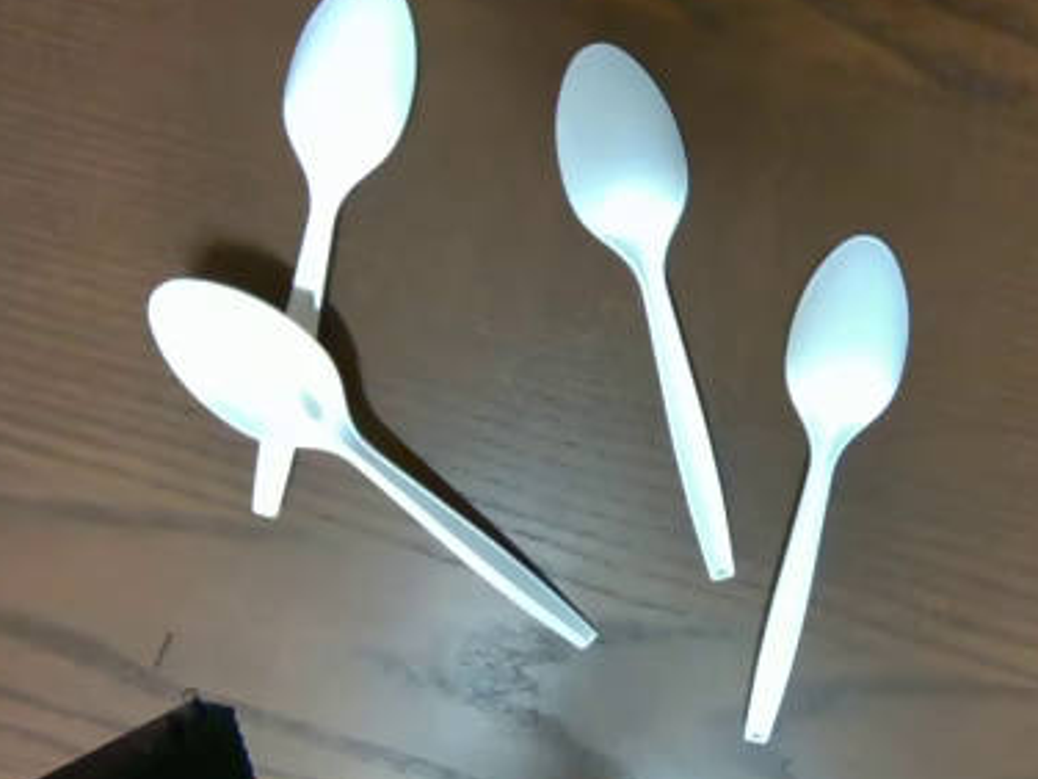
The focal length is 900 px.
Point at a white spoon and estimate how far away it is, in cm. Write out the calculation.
Pixel: (622, 153)
Endpoints: (599, 46), (696, 534)
Span in the image = √((696 − 599)² + (534 − 46)²) = 498 px
True span ≈ 15.2 cm
Distance from the camera = focal length × true span / span in the image = 900 × 15.2 / 498 = 27.5 cm
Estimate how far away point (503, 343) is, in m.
0.28
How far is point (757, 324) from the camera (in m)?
0.28
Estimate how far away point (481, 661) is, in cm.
29.7
